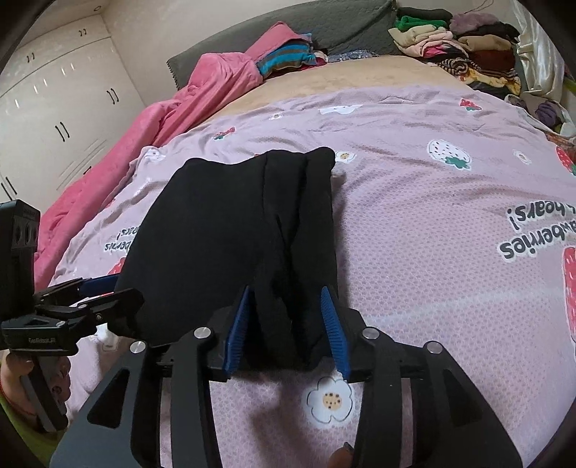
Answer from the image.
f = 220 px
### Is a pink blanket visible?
Yes

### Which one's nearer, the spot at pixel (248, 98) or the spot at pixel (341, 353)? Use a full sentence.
When the spot at pixel (248, 98) and the spot at pixel (341, 353) are compared by distance to the camera, the closer is the spot at pixel (341, 353).

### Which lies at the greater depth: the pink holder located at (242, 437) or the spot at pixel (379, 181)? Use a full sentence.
I'd need a view that shows the pink holder, and this one doesn't.

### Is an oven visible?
No

